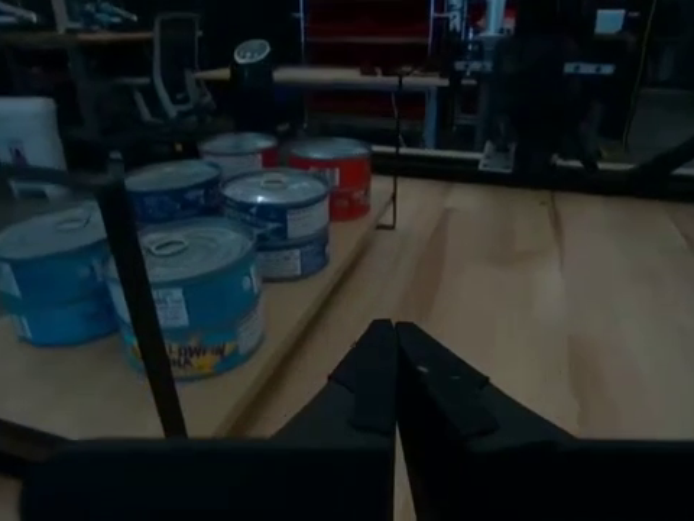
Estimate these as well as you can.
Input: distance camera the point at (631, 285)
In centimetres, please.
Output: Depth: 42.7 centimetres.
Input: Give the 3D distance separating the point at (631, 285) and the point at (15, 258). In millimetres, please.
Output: Best guess: 478 millimetres.
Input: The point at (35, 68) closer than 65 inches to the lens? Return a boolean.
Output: false
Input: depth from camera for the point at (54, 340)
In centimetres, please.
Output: It's 28.3 centimetres away.
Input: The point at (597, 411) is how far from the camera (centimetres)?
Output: About 28.8 centimetres from the camera.
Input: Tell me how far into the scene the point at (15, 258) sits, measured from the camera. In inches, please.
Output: Estimated at 10.2 inches.
